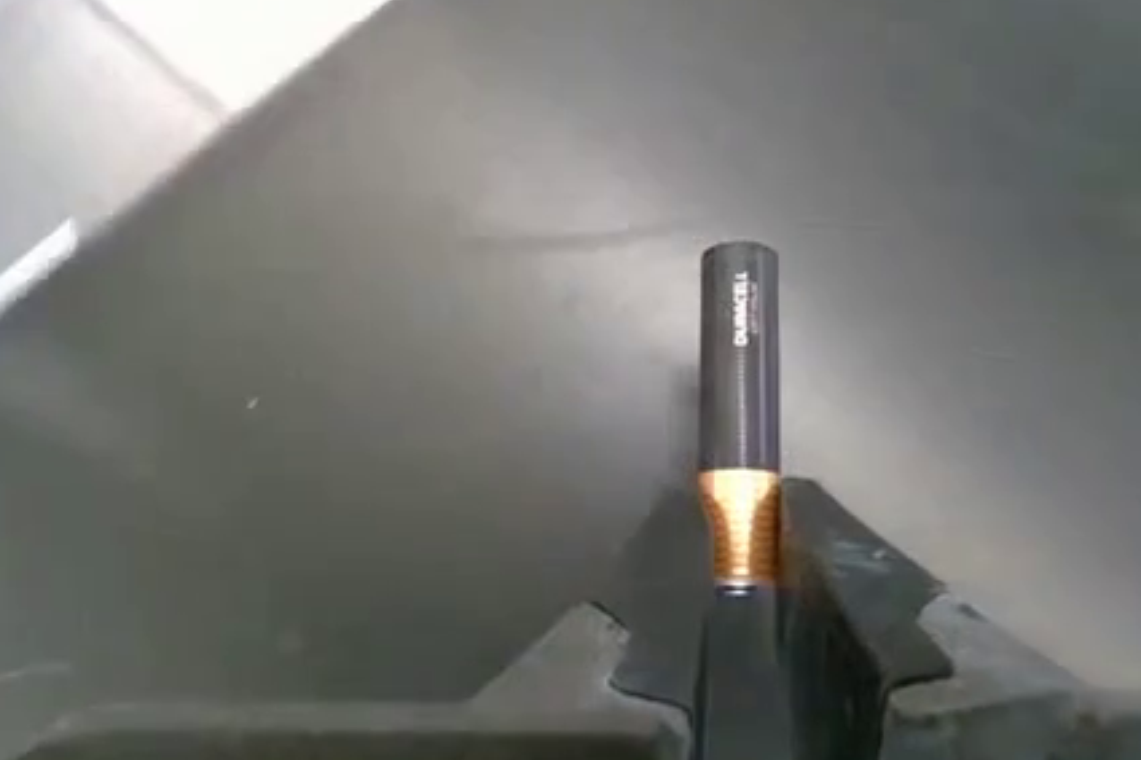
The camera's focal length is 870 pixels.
How long is the dark battery at (739, 390) in reality? Use cm. Digits only.
=> 2.6
